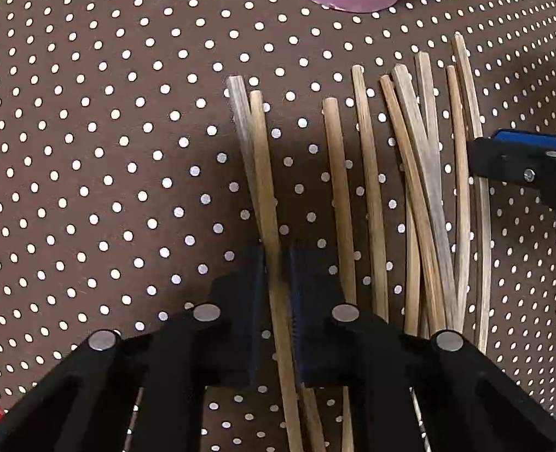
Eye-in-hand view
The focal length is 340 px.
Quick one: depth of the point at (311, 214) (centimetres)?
12.0 cm
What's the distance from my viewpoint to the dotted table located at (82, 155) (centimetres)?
10.6 cm
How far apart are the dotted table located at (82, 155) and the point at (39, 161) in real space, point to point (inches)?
0.8 in
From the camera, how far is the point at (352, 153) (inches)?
4.8 in
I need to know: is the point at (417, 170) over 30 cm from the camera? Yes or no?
no
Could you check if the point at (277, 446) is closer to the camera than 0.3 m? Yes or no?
yes
